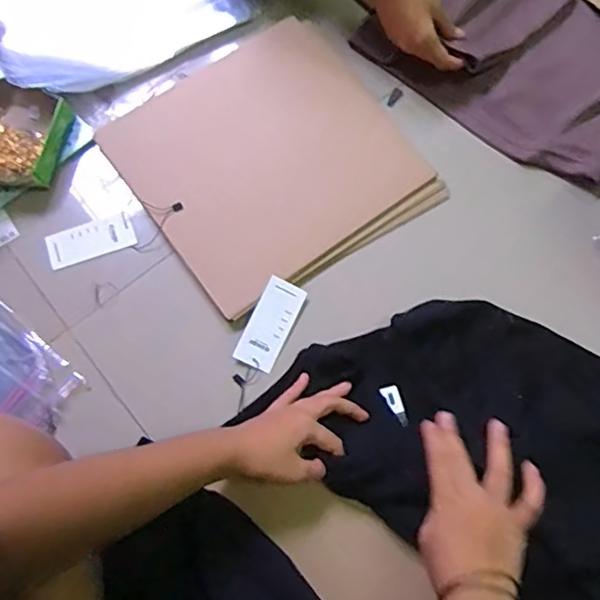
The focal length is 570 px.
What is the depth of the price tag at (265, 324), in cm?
56.0
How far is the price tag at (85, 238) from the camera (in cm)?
58.9
